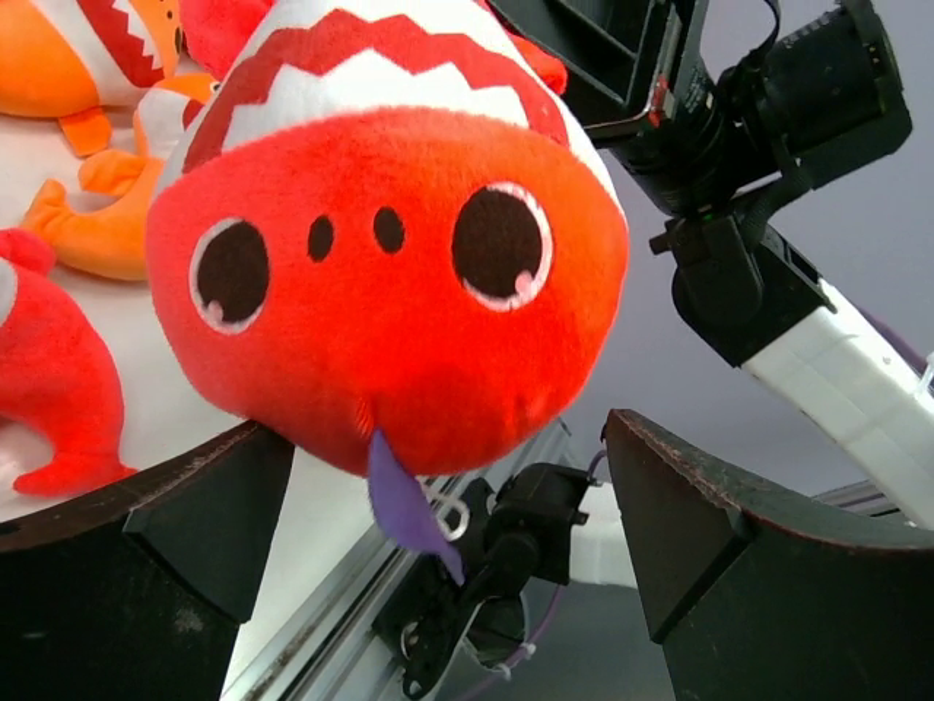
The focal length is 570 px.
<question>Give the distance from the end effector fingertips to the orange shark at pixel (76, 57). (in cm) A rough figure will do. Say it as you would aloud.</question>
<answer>Forty-two centimetres</answer>
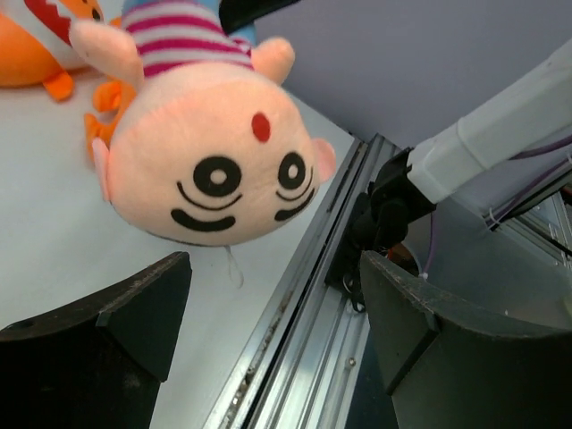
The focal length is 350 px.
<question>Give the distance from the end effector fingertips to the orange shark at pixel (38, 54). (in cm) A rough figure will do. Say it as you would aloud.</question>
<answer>Forty-four centimetres</answer>
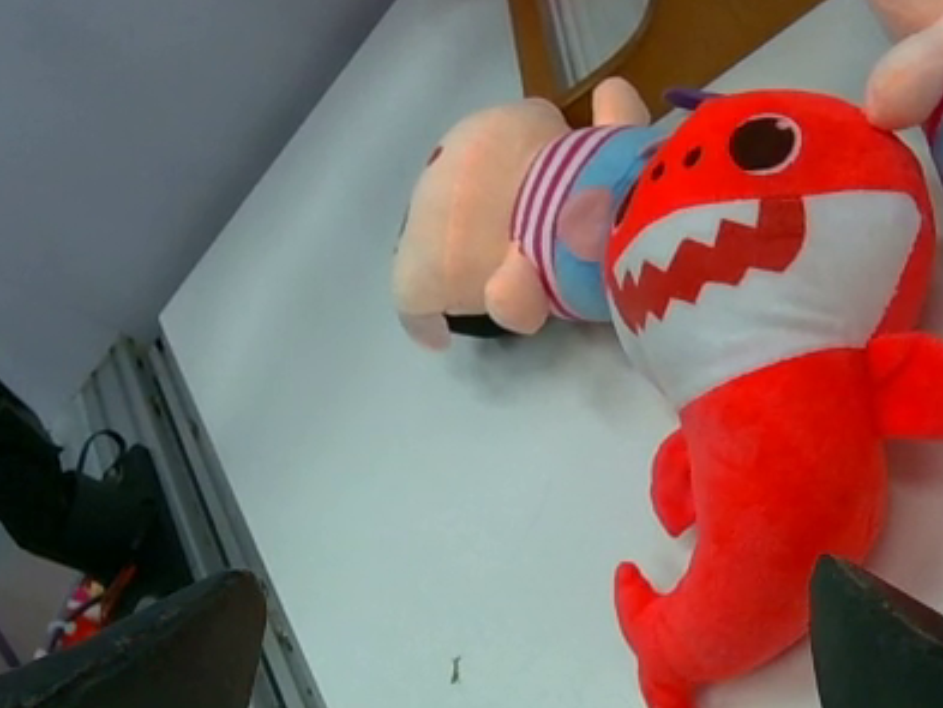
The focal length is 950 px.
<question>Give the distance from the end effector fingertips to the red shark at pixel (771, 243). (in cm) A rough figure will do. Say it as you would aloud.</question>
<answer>Eighteen centimetres</answer>
